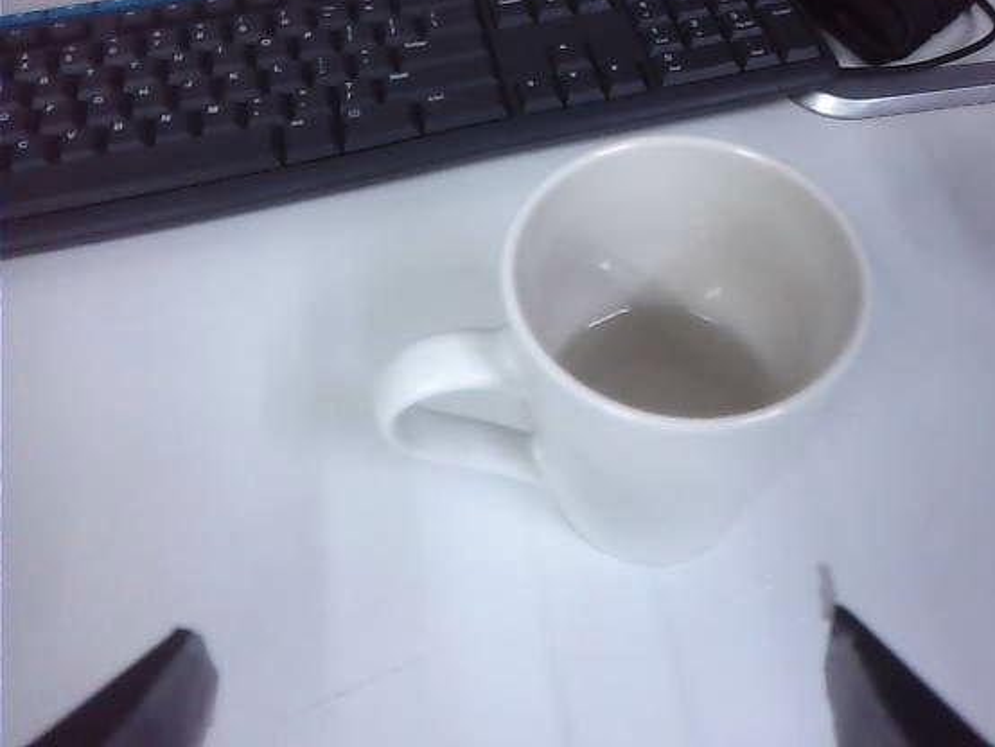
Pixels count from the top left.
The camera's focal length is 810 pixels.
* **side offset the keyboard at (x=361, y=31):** Left: 0.099 m
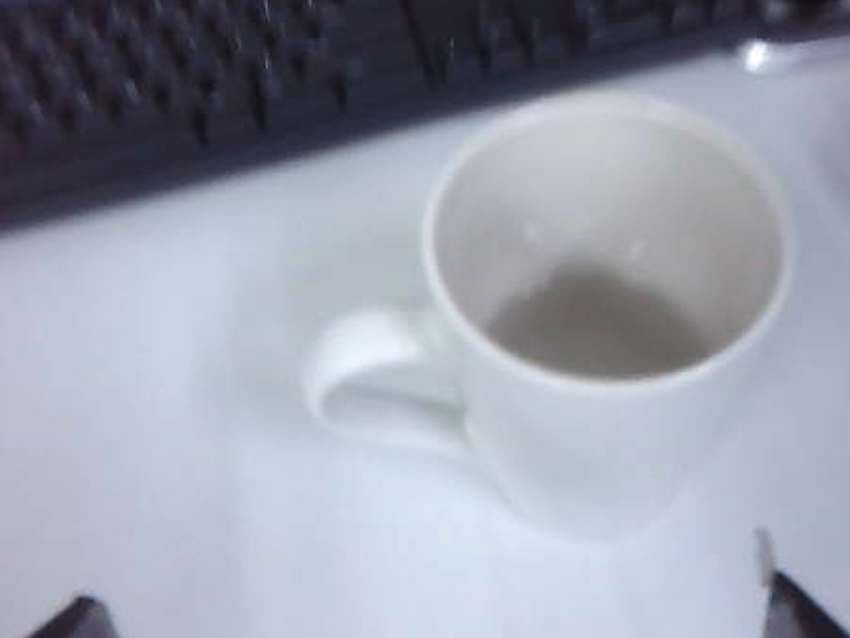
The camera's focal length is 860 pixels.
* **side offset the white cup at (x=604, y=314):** Right: 0.037 m
